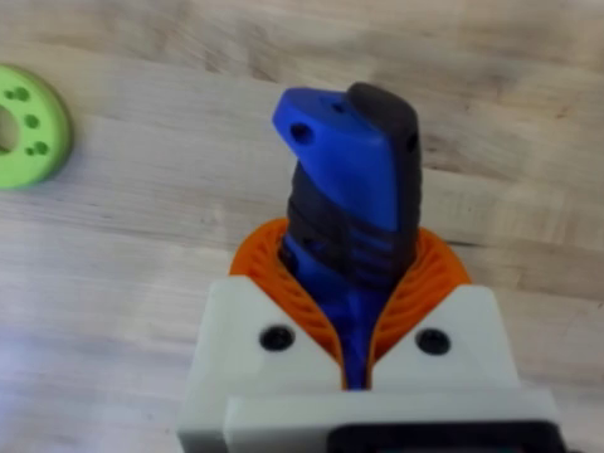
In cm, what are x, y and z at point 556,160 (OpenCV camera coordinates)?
(22.2, -5.8, 38.2)

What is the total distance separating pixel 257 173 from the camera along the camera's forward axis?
387mm

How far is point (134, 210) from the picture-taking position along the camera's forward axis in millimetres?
395

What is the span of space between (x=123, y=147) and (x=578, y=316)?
1.405 feet

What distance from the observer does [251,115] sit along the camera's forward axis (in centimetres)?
37.8

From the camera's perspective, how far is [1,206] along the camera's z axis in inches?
15.59

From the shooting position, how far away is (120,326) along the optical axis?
0.415 meters

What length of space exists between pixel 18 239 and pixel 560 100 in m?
0.469

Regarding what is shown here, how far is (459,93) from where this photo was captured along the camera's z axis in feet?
1.221

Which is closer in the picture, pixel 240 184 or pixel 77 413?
pixel 240 184

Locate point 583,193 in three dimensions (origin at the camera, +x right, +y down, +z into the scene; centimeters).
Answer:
(24.9, -3.0, 38.8)

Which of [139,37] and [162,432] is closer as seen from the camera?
[139,37]

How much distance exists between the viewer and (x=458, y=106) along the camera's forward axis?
1.227 ft

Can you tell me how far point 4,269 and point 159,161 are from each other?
0.525ft

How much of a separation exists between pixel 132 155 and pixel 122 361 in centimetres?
18.2

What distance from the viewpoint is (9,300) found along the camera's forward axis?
412mm
